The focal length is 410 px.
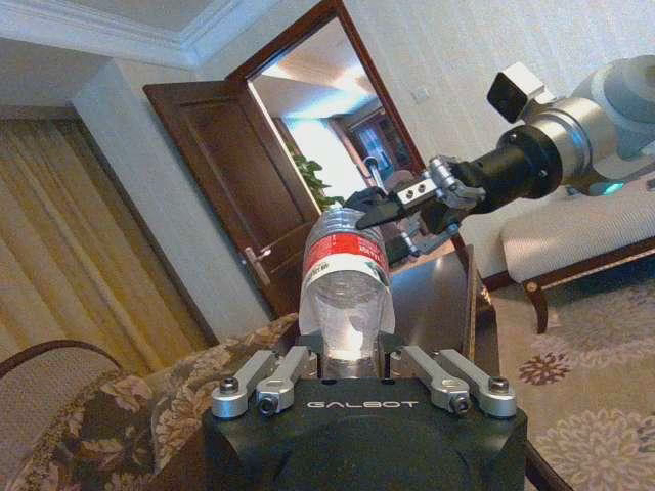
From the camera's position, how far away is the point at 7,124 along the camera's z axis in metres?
2.404

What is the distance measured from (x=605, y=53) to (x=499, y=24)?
0.543m

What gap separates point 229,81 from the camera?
2667 mm

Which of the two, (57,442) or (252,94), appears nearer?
(57,442)

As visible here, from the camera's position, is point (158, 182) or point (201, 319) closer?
point (158, 182)

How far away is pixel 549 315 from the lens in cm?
198.9

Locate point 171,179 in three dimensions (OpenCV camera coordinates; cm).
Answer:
(-89.4, -40.2, 227.4)

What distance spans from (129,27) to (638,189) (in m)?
2.835

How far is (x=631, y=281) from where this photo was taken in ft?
6.259

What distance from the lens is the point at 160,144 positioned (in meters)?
2.229

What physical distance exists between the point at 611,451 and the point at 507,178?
1256 mm

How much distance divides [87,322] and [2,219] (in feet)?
2.319

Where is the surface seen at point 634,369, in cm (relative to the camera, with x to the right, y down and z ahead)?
(107.1, 42.0, 140.5)

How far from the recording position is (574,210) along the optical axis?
2037mm

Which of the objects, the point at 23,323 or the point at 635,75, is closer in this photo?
the point at 635,75

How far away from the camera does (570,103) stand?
14.00 inches

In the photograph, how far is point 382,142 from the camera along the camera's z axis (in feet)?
8.696

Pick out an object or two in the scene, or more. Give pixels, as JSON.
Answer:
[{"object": "bottle", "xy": [347, 281]}]
